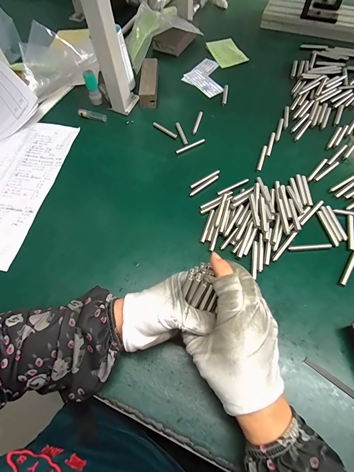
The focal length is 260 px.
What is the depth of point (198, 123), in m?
0.491
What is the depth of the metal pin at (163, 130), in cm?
49.1
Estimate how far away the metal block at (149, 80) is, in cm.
53.9
